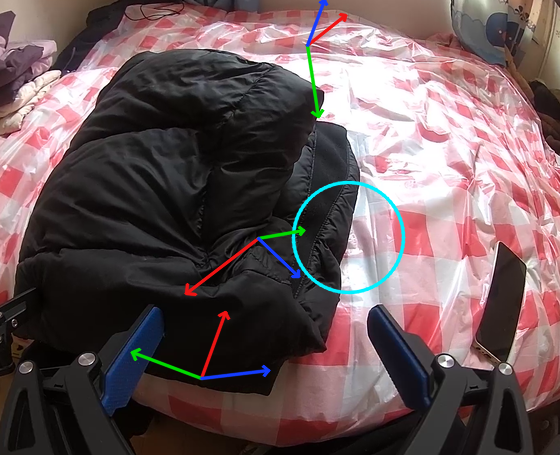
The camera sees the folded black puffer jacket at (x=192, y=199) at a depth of 15.8 centimeters.
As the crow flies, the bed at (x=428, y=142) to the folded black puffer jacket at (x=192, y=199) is 40.7 centimeters.
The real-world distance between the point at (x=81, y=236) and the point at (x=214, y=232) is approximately 8.9 centimeters.
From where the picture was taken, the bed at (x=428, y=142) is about 37.2 centimeters away.
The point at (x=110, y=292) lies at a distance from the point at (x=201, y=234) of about 7.2 centimeters.
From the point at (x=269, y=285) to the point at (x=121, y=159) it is 13.0 centimeters.
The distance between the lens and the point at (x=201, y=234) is 16.1 centimeters.
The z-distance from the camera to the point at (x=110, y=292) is 10.3 centimeters.
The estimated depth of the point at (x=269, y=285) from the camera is 13.8 centimeters.
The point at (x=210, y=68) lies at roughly 18.2 centimeters from the camera.
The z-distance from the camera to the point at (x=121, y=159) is 14.4 centimeters.
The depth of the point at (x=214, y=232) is 16.0 centimeters.
